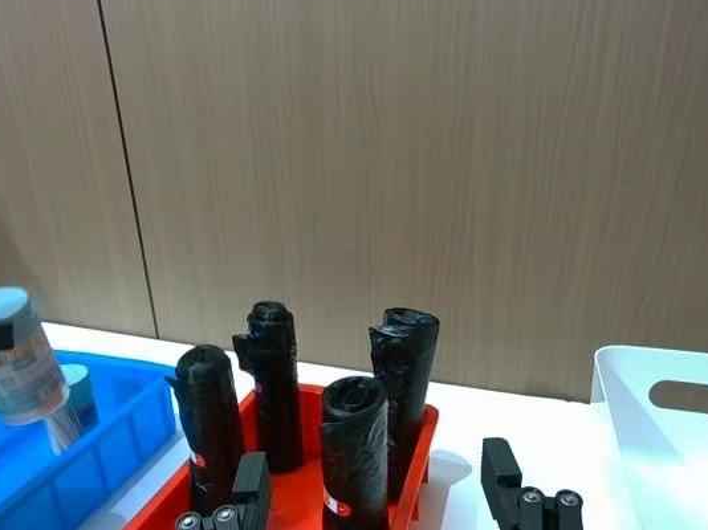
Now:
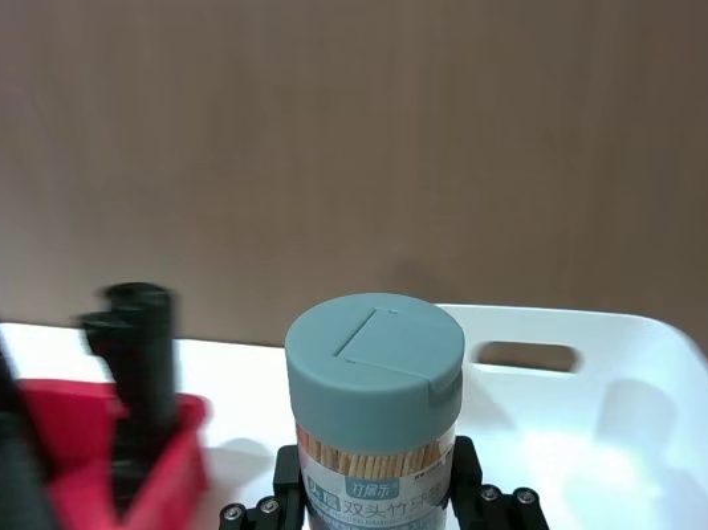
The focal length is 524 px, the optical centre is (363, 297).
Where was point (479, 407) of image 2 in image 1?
[648, 438]
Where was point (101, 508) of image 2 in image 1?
hidden
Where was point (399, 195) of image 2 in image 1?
[577, 261]
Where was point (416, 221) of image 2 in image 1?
[590, 283]
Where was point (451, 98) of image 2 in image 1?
[630, 187]
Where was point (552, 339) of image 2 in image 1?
out of view
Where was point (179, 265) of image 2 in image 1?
[379, 310]
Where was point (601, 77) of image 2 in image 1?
out of view
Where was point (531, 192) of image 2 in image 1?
[693, 263]
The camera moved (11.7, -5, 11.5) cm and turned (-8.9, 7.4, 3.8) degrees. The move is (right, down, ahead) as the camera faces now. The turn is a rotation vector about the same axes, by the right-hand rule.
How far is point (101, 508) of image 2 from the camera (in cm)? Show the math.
Match in image 1: hidden, so can't triangulate
Estimated depth ~ 37.4 cm
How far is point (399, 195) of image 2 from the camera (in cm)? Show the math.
Match in image 1: (577, 261)
Lens distortion: small
Corrected for the turn = (577, 261) rotated by (8.9, -7.4, -3.8) degrees = (500, 169)
Shift in x = 500 - 399 = 101 px
Pixels from centre = 500 - 363 = 137 px
Depth = (focal length * move right - pixels from centre * move ahead) / shift = (524 * 11.7 - 137 * 11.5) / 101 = (6130.8 - 1575.5) / 101 = 4555.3 / 101 = 45.1 cm
